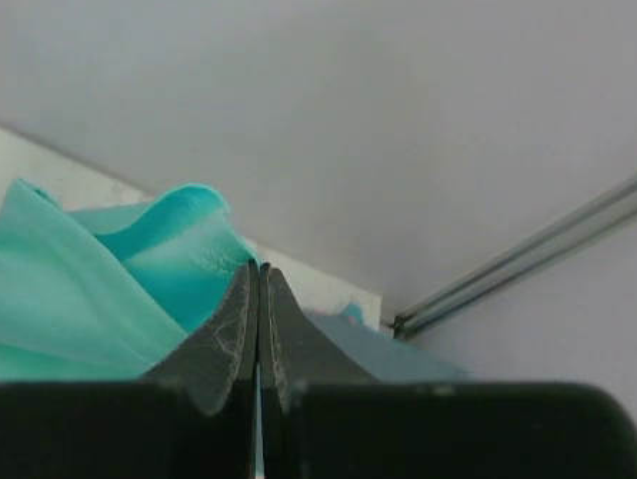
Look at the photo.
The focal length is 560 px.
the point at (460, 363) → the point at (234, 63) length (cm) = 47
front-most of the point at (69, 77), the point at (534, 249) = point at (69, 77)
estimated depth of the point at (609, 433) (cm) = 3
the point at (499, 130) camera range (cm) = 56
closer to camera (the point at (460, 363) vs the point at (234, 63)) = point at (234, 63)
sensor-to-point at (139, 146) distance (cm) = 65
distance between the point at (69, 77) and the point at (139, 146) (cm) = 11
